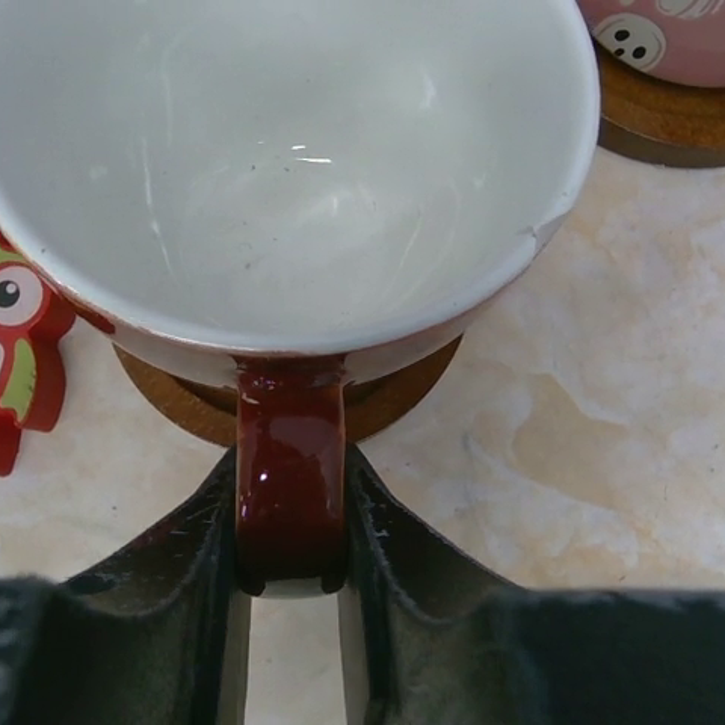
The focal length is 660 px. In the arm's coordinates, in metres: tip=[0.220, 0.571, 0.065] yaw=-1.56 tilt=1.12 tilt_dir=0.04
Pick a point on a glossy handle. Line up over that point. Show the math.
Glossy handle: at (290, 470)
Spot straight below the gripper: (298, 456)
Error right in the picture ≈ 0.002 m
Error up in the picture ≈ -0.007 m
Picture right, in the arm's axes = (cos(yaw), sin(yaw)) = (cos(-1.56), sin(-1.56)) = (0.011, -1.000)
Picture up, in the arm's axes = (-sin(yaw), cos(yaw)) = (1.000, 0.011)
Move = error right × picture right + error up × picture up = 0.002 × (0.011, -1.000) + (-0.007) × (1.000, 0.011) = (-0.007, -0.002) m
New position = tip + move = (0.220, 0.571) + (-0.007, -0.002) = (0.213, 0.569) m
Length of the move = √((-0.007)² + (-0.002)²) = 0.007 m
Lined up before the move (within 0.02 m)? 0.007 < 0.02, so yes
